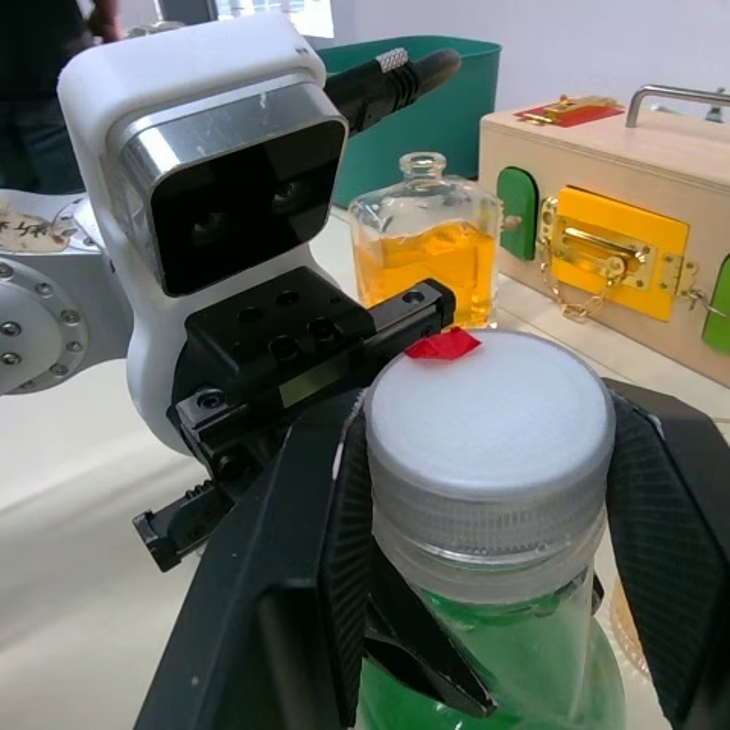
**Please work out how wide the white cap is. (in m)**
Around 0.033m.

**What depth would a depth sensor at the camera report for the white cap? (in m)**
Around 0.081m.

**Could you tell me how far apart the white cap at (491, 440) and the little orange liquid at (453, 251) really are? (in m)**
Around 0.330m.

